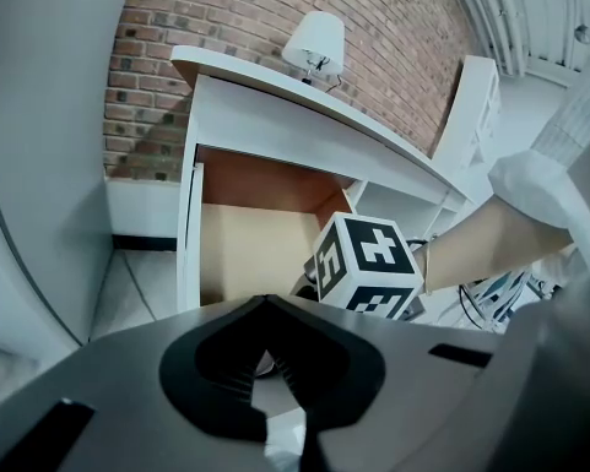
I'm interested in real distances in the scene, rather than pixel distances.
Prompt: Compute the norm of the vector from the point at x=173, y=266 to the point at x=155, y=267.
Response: 84 mm

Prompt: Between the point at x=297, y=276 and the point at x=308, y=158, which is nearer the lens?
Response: the point at x=308, y=158

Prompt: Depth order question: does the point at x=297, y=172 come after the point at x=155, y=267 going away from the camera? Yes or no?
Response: no

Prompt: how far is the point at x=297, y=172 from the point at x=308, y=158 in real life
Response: 44 mm

